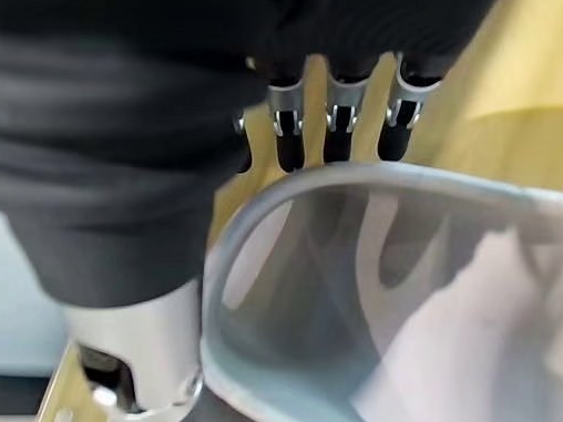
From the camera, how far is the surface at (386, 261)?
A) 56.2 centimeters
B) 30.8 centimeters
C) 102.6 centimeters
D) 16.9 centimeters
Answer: D)
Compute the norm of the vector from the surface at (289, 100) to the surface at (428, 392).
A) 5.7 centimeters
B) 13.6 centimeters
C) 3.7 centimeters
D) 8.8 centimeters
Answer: B)
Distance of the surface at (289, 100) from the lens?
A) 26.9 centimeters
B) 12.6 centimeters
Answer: B)
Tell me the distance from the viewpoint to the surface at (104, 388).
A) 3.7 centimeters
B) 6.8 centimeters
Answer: B)
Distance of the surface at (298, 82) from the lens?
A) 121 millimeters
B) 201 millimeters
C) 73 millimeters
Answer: A)
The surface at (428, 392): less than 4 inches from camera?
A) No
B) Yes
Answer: A)
